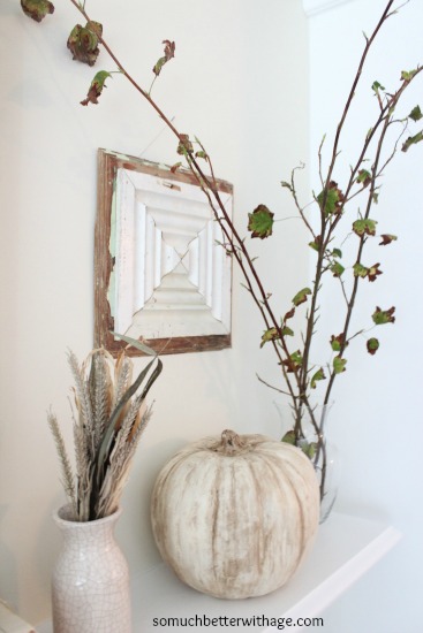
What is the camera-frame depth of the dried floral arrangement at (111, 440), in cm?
57.7
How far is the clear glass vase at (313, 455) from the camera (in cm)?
99.2
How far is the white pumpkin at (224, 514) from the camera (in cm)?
70.2
